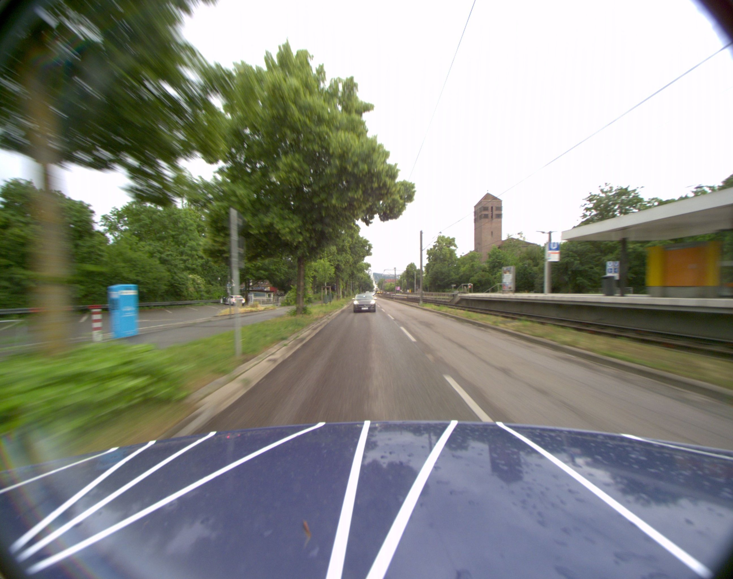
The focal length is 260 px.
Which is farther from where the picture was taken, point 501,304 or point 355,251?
point 355,251

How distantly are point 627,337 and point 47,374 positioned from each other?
13148 mm

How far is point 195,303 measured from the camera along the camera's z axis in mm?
33054

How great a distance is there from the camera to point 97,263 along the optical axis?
20.6m

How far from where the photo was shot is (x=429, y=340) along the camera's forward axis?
27.6 ft

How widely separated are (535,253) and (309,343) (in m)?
75.5

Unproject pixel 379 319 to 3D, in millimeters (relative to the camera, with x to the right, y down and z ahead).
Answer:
(647, 1585, 14836)

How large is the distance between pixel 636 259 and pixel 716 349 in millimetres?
34397

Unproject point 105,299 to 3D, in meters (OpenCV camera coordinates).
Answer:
(-22.38, 0.63, 21.99)

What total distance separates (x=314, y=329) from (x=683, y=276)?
44.9 ft

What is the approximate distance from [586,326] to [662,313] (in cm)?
213

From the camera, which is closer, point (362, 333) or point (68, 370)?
point (68, 370)

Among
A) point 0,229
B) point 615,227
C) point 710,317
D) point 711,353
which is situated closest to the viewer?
point 711,353

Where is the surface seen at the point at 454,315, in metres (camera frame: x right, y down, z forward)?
(4.83, 1.31, 14.31)

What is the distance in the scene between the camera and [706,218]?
24.5 ft

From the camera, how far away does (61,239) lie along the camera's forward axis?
19.3 m

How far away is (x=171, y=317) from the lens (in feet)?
65.3

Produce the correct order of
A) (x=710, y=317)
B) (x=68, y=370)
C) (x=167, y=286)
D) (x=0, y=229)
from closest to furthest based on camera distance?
(x=68, y=370) → (x=710, y=317) → (x=0, y=229) → (x=167, y=286)

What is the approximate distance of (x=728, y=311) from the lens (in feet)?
21.4

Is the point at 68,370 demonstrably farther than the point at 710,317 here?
No

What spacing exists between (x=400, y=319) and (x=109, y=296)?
25762 millimetres

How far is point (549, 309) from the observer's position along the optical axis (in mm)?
13645

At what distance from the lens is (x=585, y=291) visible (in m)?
34.4
